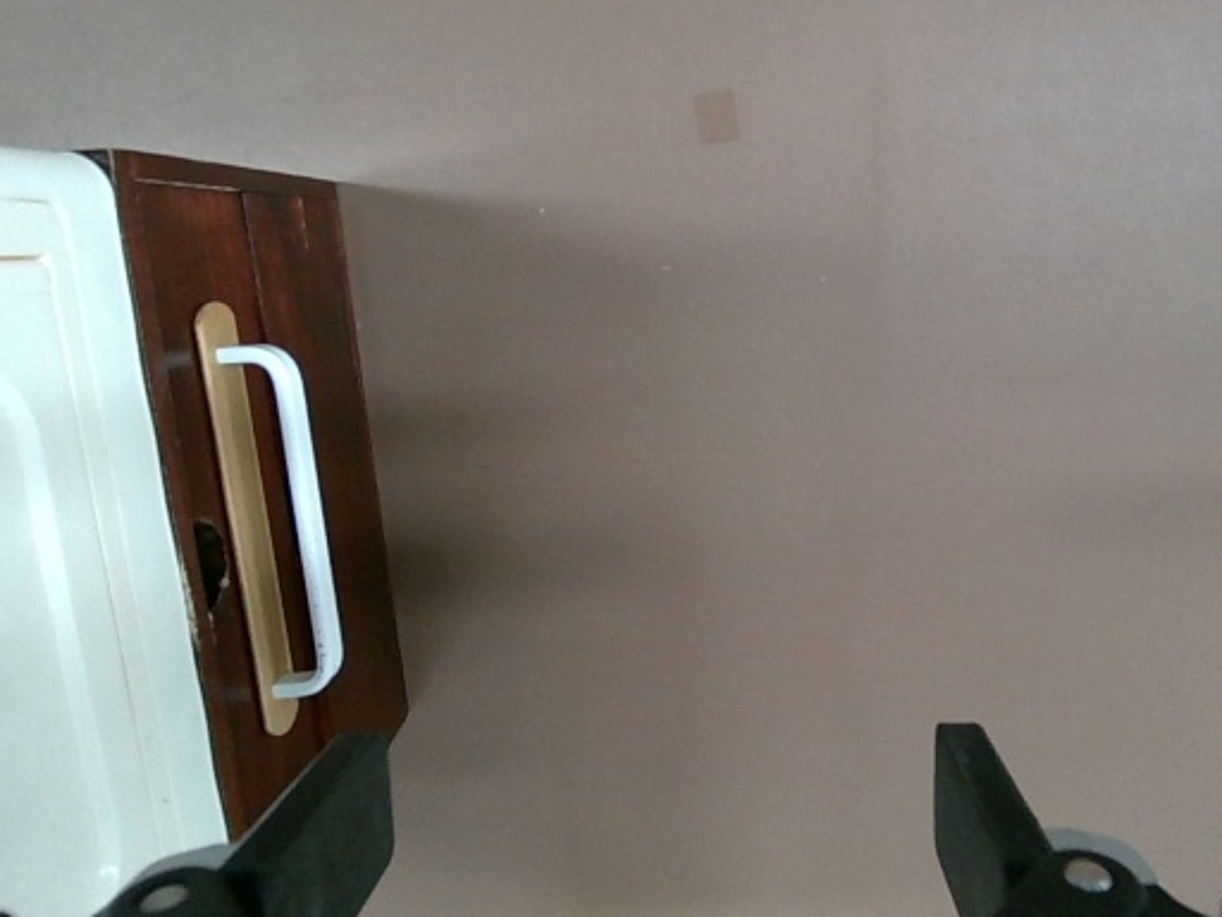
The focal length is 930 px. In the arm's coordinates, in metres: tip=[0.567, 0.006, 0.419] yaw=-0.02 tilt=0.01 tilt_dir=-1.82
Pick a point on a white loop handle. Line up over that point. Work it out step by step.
White loop handle: pixel (311, 524)
Going straight down, the gripper lands at: (703, 368)
Gap right in the image ≈ -0.190 m
Gap up in the image ≈ -0.054 m
Image right, in the arm's axes = (cos(yaw), sin(yaw)) = (cos(-0.02), sin(-0.02)) = (1.000, -0.020)
Image up, in the arm's axes = (-sin(yaw), cos(yaw)) = (0.020, 1.000)
Move = gap right × image right + gap up × image up = -0.190 × (1.000, -0.020) + (-0.054) × (0.020, 1.000) = (-0.191, -0.050) m
Goal = tip + move = (0.567, 0.006) + (-0.191, -0.050) = (0.376, -0.044) m
Length of the move = √((-0.191)² + (-0.050)²) = 0.197 m
Lined up to begin with (within 0.02 m)? 0.197 ≥ 0.02, so no
